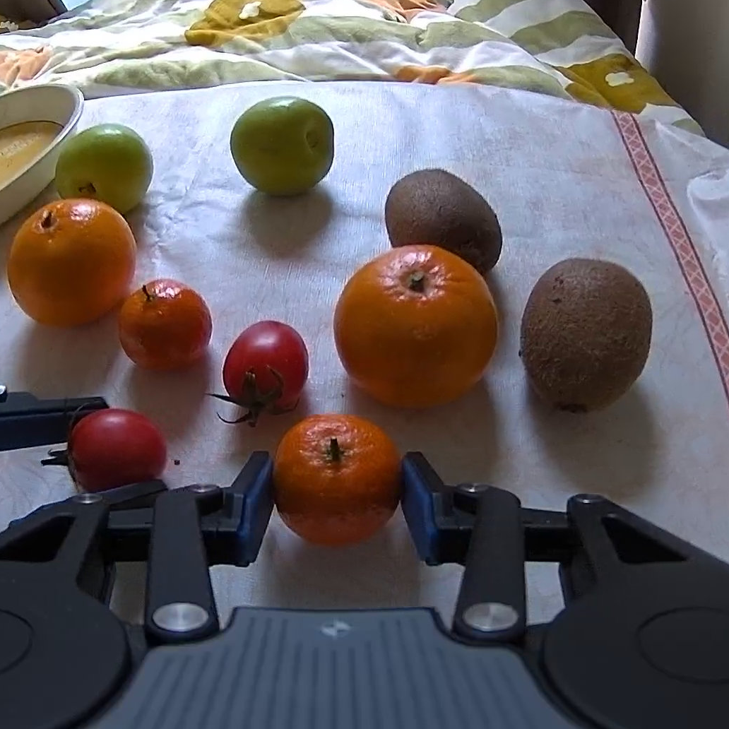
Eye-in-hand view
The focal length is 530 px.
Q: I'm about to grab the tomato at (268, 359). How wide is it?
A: about 2.9cm
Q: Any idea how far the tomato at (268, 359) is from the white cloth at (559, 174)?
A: about 21.3cm
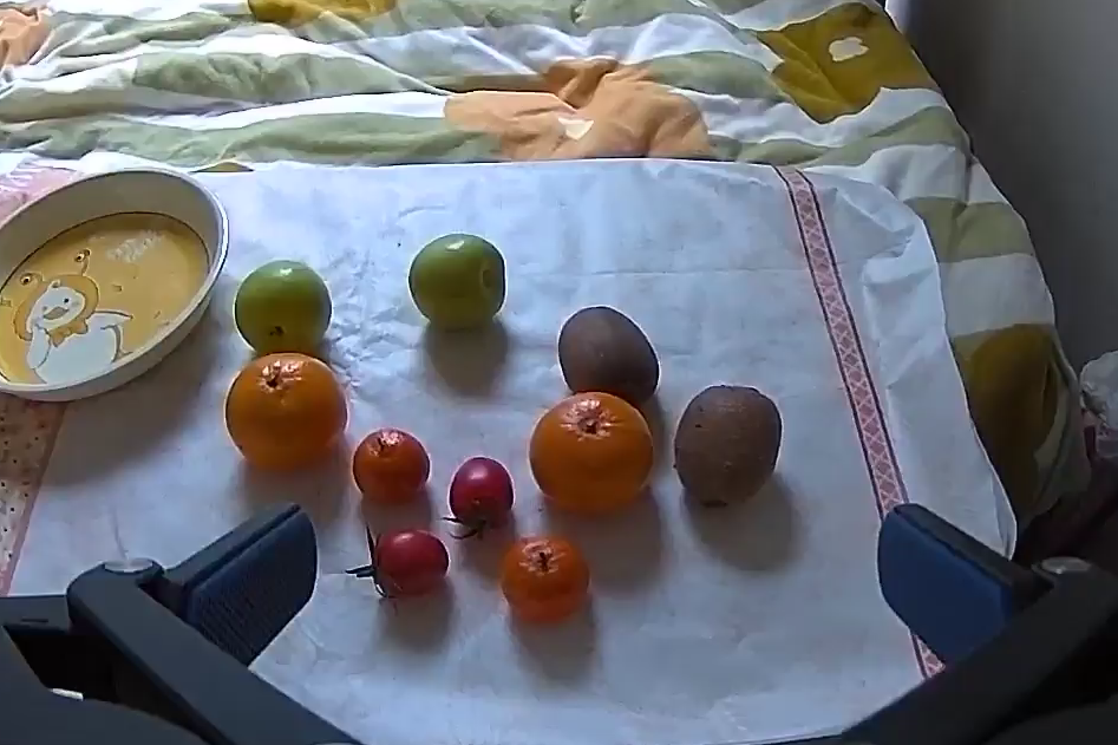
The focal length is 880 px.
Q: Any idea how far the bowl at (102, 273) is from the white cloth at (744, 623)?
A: about 44.4cm
